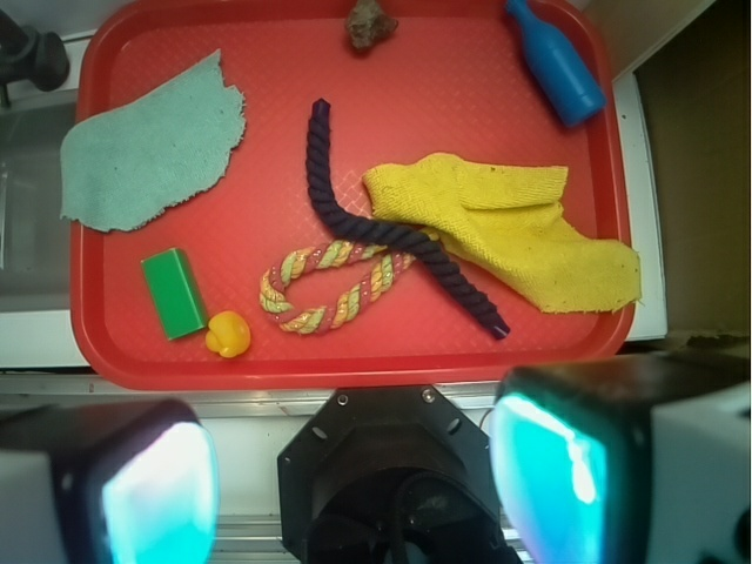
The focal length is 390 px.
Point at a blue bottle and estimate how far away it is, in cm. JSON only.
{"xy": [557, 61], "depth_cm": 29.3}
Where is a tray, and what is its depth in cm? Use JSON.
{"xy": [353, 360], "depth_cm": 29.8}
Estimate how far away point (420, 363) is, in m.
0.29
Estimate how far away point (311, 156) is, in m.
0.30
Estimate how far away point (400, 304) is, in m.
0.30
